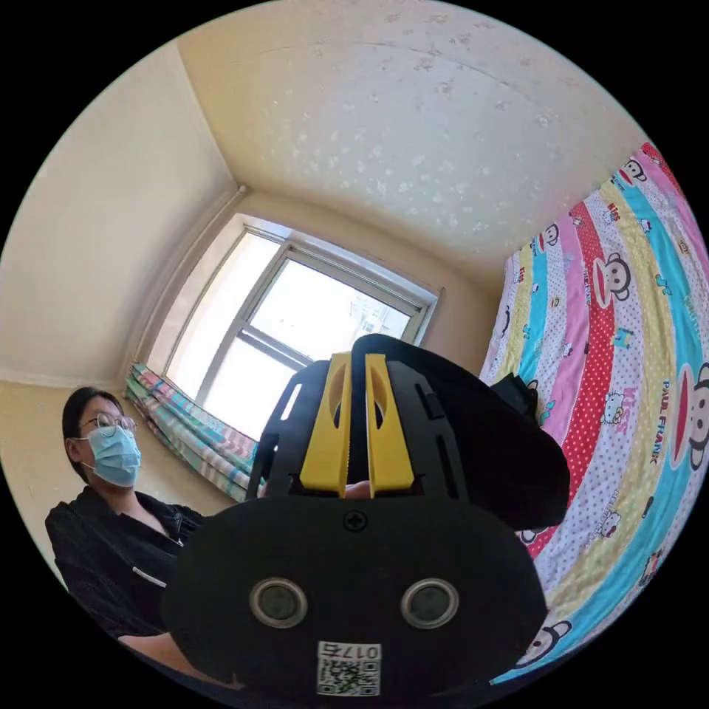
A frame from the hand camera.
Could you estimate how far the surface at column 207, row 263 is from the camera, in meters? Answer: Roughly 1.402 meters
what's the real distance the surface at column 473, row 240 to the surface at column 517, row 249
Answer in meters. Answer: Roughly 0.274 meters
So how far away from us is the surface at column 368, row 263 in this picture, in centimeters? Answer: Roughly 135.8 centimeters
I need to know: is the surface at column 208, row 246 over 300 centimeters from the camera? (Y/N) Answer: N
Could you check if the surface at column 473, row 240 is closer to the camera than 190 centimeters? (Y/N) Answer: Y
